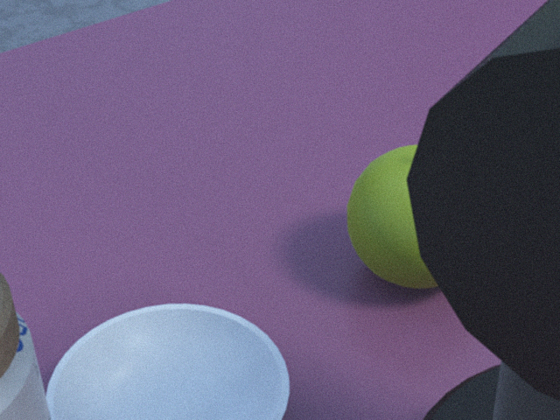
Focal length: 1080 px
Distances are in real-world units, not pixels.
The Euclidean distance from the spot at pixel (x=164, y=343) to the spot at pixel (x=454, y=238) measures 21.4cm.
From the camera's viewpoint, the farther of the spot at pixel (x=454, y=238) and the spot at pixel (x=264, y=362) is the spot at pixel (x=264, y=362).
The direct distance between the spot at pixel (x=558, y=357) and the spot at pixel (x=264, y=362) works out to 18.6cm.
Along the camera's viewing axis, the spot at pixel (x=478, y=324) is 27.0cm out.
From the lens, the spot at pixel (x=164, y=343) is about 44.8cm away.
The spot at pixel (x=558, y=357) has a depth from the camera of 26.0cm.
